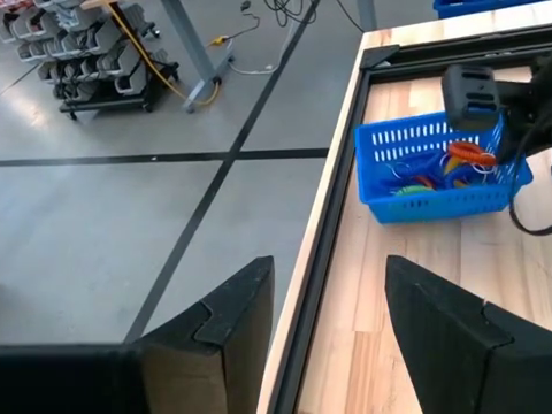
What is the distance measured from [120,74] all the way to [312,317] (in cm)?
264.4

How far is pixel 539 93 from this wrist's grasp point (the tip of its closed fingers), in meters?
0.261

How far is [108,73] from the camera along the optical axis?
8.399ft

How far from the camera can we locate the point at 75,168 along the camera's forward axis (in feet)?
8.593

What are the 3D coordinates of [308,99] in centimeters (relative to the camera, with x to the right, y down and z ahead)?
(19.8, -63.8, 221.2)

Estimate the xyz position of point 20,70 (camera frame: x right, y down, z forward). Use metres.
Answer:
(-2.714, -1.448, 4.110)

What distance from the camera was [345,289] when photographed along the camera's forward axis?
38.0 centimetres

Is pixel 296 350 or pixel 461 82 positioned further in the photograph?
pixel 296 350

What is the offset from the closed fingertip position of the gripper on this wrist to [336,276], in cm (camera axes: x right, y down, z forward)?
(4.8, 5.4, 28.5)

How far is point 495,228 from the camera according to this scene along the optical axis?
36.4cm

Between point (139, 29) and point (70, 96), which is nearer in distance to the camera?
point (139, 29)

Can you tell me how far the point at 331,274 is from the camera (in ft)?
1.305

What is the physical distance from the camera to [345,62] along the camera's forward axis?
2.340 m

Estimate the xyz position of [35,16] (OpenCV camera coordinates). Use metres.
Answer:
(-1.540, -1.220, 2.475)

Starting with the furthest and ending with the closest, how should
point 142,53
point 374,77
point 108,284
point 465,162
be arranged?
point 142,53, point 108,284, point 374,77, point 465,162

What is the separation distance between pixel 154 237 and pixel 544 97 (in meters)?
1.796

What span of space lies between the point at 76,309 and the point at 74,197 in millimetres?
909

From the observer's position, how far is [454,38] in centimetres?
57.6

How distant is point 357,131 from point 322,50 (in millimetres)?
2381

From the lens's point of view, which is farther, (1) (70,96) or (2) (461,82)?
(1) (70,96)

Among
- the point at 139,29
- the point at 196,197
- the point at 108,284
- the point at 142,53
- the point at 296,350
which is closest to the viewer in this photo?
the point at 296,350

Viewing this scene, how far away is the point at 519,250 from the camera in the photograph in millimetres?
341

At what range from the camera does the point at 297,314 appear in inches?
14.31

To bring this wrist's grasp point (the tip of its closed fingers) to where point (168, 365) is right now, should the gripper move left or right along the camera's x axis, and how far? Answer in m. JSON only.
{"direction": "left", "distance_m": 0.029}

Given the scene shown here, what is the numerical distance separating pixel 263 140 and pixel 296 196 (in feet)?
1.687

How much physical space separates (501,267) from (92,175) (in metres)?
2.572

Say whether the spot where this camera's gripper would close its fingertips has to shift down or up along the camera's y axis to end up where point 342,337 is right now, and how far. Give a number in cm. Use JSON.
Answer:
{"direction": "down", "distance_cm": 10.4}
